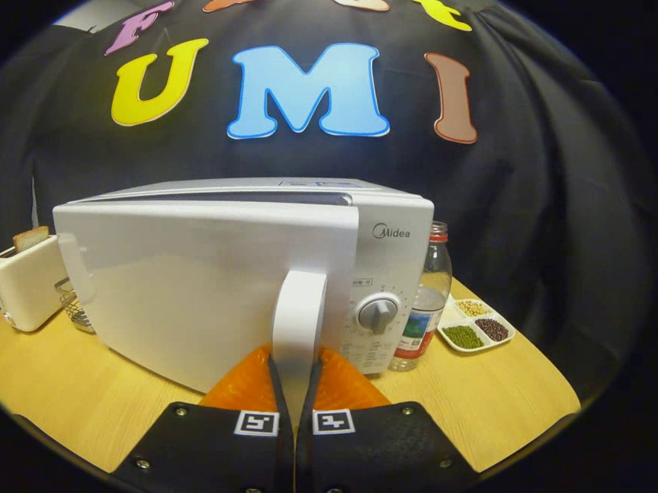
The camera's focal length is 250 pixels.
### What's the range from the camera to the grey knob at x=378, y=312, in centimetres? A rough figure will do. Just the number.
21

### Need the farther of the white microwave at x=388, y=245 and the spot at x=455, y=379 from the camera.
spot at x=455, y=379

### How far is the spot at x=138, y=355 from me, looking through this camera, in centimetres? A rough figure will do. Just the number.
20

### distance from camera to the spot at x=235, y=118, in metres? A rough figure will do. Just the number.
0.46

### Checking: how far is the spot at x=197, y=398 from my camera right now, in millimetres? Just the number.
208

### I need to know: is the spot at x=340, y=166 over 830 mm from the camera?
No

